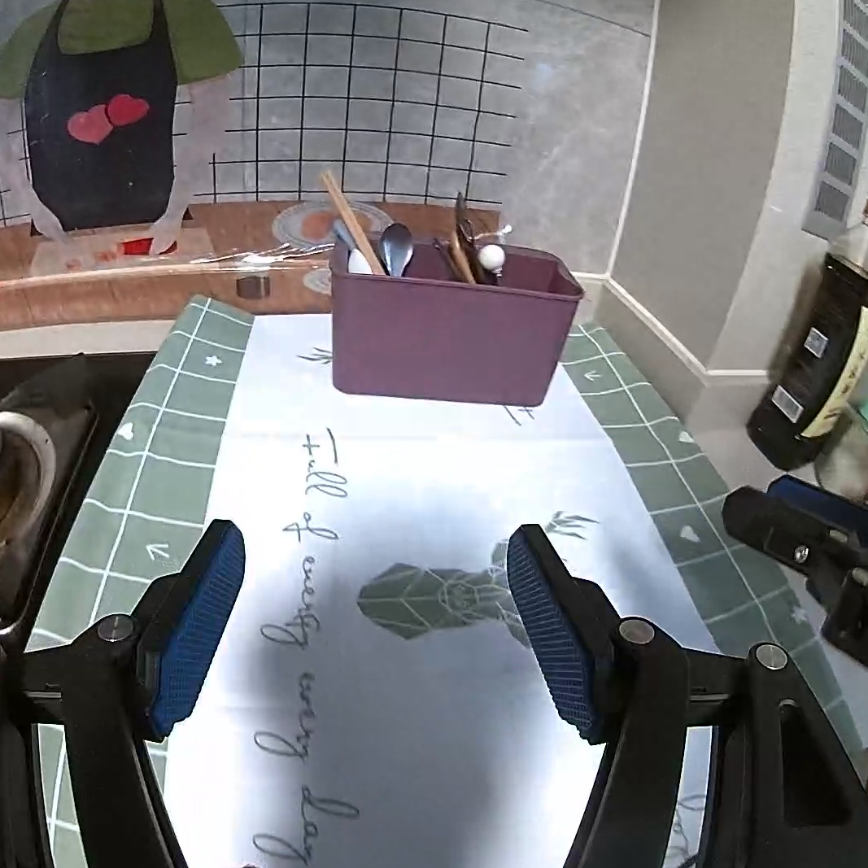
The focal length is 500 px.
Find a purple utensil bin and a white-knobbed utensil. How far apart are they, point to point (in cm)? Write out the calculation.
Purple utensil bin: at (446, 336), depth ≈ 36.5 cm
White-knobbed utensil: at (492, 259), depth ≈ 38.4 cm
Offset across the image ≈ 7.9 cm
Depth offset = 38.4 - 36.5 = 1.9 cm
Distance = √(offset across the image² + depth offset²) = √(7.9² + 1.9²) = 8.1 cm
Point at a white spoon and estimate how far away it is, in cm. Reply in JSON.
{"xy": [360, 264], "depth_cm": 37.3}
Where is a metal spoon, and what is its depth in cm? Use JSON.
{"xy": [397, 248], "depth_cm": 38.6}
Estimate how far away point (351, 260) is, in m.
0.375
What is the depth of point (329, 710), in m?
0.200
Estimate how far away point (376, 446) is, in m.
0.352
